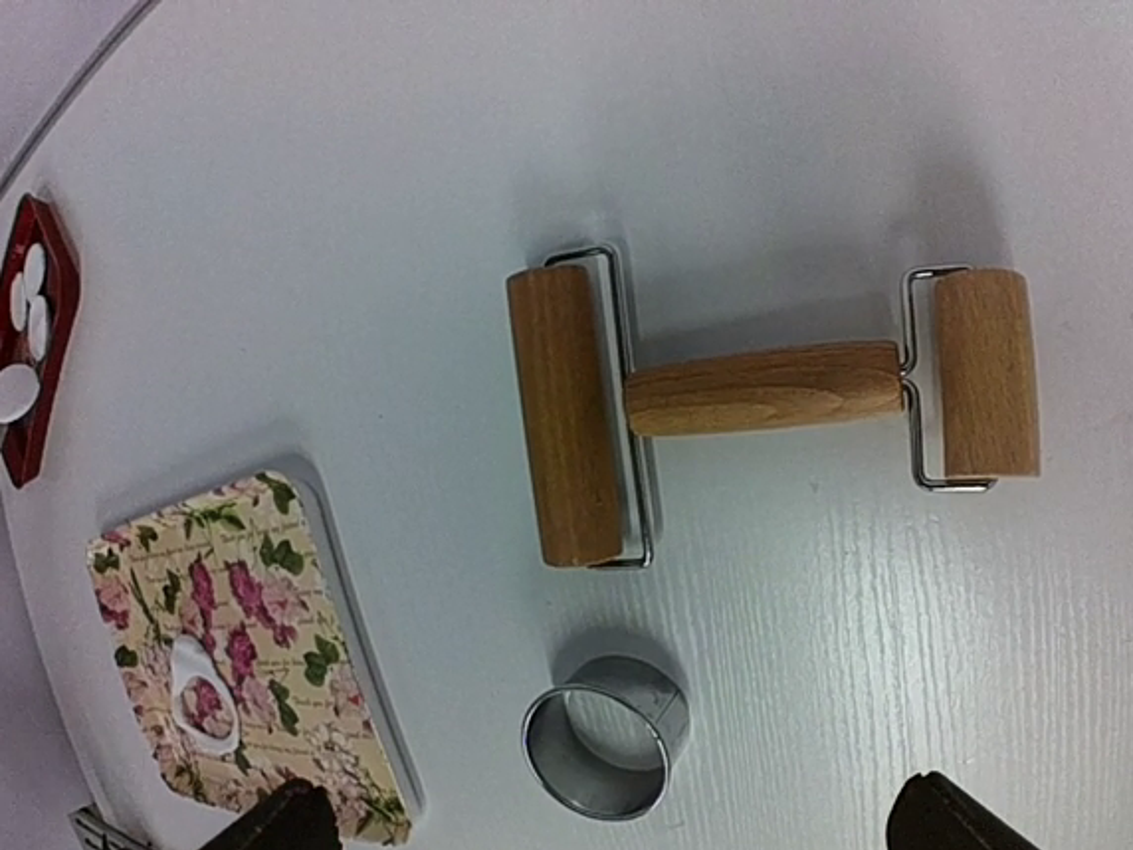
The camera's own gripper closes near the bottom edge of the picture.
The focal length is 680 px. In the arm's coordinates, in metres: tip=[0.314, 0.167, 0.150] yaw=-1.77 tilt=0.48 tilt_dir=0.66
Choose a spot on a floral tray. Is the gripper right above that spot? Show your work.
Floral tray: pixel (222, 609)
Spot straight below the gripper: (788, 559)
Offset right in the image ≈ -0.323 m
Offset up in the image ≈ -0.069 m
Image right, in the arm's axes = (cos(yaw), sin(yaw)) = (cos(-1.77), sin(-1.77)) = (-0.198, -0.980)
Image up, in the arm's axes = (-sin(yaw), cos(yaw)) = (0.980, -0.198)
Move = offset right * image right + offset up * image up = -0.323 * (-0.198, -0.980) + (-0.069) * (0.980, -0.198) = (-0.004, 0.330) m
Goal = tip + move = (0.314, 0.167) + (-0.004, 0.330) = (0.310, 0.497) m
Distance to move = sqrt((-0.004)^2 + 0.330^2) = 0.330 m
Lined up (within 0.02 m)? 0.330 >= 0.02, so no
